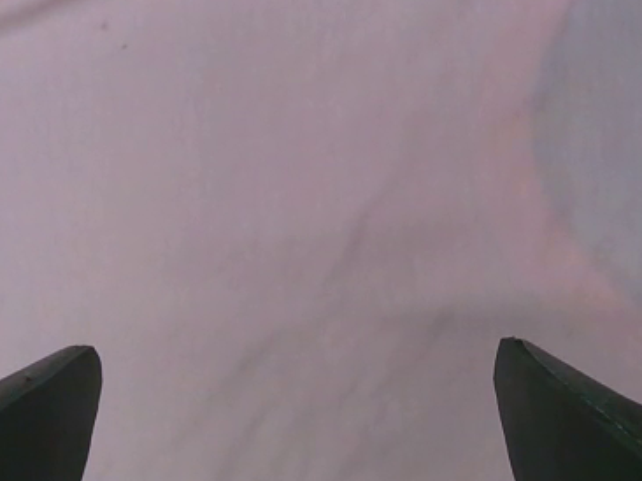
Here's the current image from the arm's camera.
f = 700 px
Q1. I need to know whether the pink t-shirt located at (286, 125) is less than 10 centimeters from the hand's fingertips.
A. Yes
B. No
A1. B

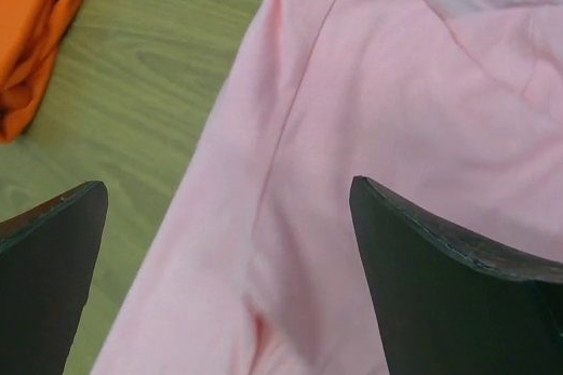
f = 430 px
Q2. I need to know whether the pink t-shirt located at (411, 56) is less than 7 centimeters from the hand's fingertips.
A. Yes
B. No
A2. B

